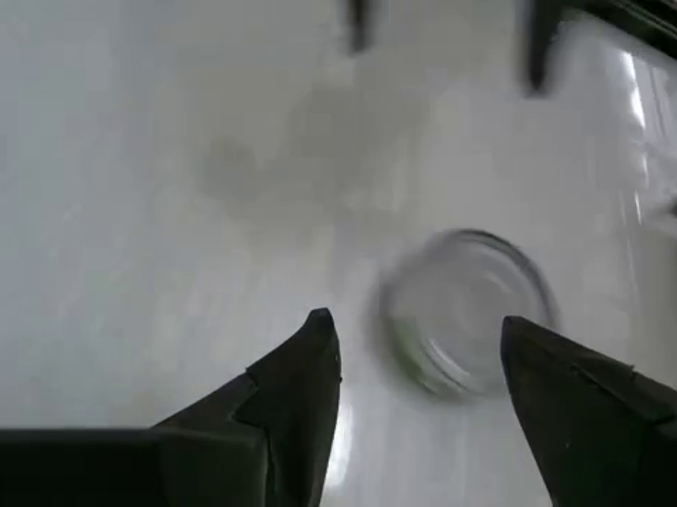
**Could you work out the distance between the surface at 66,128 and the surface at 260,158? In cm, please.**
Just about 9 cm.

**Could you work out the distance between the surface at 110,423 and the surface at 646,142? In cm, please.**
Just about 44 cm.

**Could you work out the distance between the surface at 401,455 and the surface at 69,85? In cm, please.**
Just about 25 cm.

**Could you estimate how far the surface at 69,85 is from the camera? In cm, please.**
25 cm from the camera.

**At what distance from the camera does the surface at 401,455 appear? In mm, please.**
Depth: 219 mm.

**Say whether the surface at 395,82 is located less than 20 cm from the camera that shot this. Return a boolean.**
False

